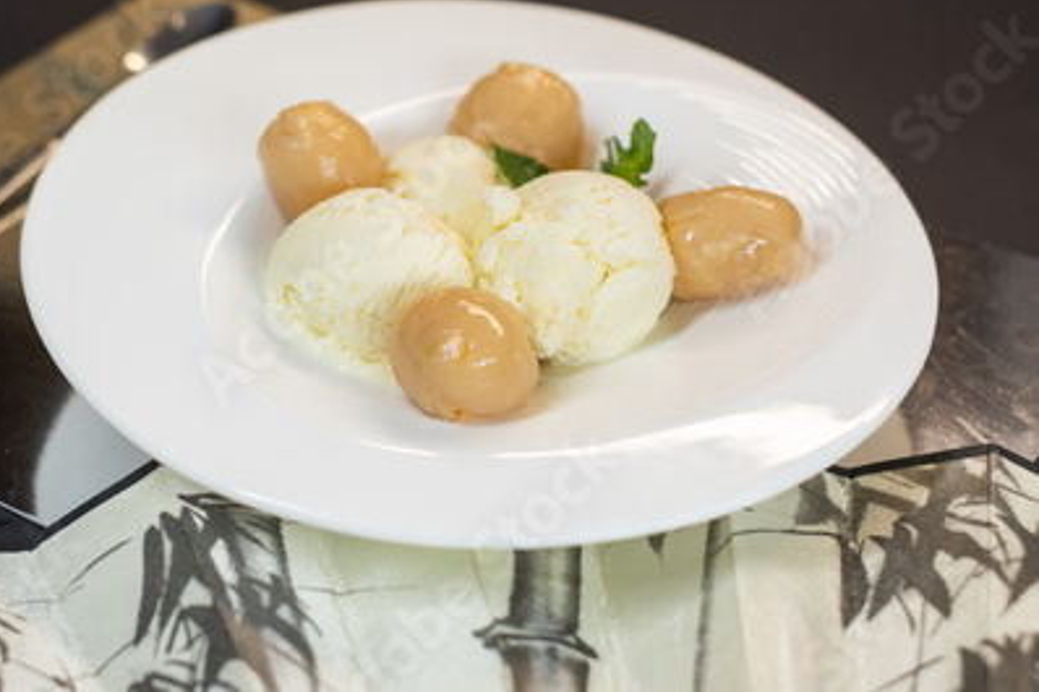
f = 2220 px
- The white ceramic plate length? (Unit: millimeters) Use a full sentence.
- From one end to the other, the white ceramic plate is roughly 260 mm.
- Grasp planning: width of the vanilla ice cream ball at [358, 275]? (Unit: millimeters) Use a full sentence.
- Side to side, the width of the vanilla ice cream ball at [358, 275] is about 57 mm.
- In this picture, how far from the camera is the white ceramic plate? (Unit: millimeters) Use a full sentence.
- The camera's distance to the white ceramic plate comes out to 597 mm.
- How far from the camera would you say the vanilla ice cream ball at [358, 275] is? (Unit: millimeters) Use a full sentence.
- The camera's distance to the vanilla ice cream ball at [358, 275] comes out to 637 mm.
